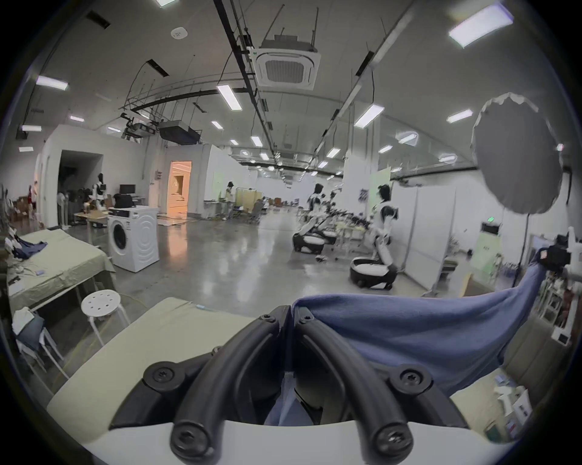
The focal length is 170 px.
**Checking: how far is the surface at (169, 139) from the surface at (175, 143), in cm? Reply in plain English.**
Going straight from the surface at (169, 139) to the surface at (175, 143) covers 107cm.

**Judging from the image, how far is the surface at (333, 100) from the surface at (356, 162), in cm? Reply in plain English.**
The distance of the surface at (333, 100) from the surface at (356, 162) is about 252cm.

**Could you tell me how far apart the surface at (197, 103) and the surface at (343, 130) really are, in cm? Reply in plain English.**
Straight-line distance, the surface at (197, 103) to the surface at (343, 130): 650cm.

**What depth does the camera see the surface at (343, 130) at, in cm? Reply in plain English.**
The camera is separated from the surface at (343, 130) by 614cm.

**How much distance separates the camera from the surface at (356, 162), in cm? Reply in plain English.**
The surface at (356, 162) appears at a camera distance of 549cm.

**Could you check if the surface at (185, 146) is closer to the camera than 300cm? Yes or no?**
no

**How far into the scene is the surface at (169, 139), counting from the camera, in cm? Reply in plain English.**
The depth of the surface at (169, 139) is 487cm.

